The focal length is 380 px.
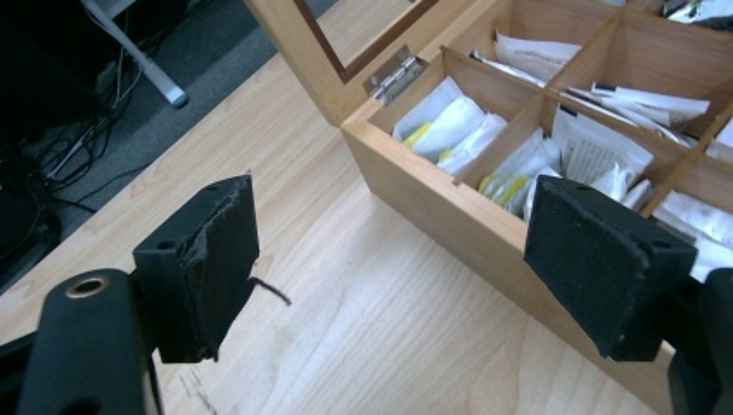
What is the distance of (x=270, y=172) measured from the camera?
31.9 centimetres

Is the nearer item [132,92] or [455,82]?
[455,82]

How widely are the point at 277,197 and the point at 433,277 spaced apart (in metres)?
0.141

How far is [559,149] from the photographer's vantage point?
0.204 m

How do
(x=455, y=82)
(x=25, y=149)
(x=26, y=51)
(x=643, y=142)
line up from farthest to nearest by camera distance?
(x=25, y=149) → (x=26, y=51) → (x=455, y=82) → (x=643, y=142)

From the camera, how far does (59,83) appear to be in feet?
4.221

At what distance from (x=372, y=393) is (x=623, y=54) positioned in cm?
24.4

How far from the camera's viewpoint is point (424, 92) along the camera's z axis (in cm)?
23.6

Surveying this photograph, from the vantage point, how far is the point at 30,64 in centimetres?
121.1

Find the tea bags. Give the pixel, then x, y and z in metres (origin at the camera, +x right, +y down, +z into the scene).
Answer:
(450, 125), at (0.052, -0.051, 0.231)

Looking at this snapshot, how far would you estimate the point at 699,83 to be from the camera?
0.197 meters

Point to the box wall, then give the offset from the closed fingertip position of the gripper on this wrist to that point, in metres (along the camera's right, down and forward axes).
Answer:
(433, 203), offset (0.025, -0.004, 0.086)

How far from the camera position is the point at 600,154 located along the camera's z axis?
0.601 feet

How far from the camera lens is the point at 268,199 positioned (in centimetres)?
30.5

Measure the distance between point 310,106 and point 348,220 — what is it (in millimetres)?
130

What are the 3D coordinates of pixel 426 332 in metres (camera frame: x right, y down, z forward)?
(0.036, 0.074, 0.223)

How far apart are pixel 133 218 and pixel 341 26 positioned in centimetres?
27.7

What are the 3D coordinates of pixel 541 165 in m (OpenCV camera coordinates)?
(0.094, -0.023, 0.200)

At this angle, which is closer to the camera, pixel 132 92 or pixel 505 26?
pixel 505 26
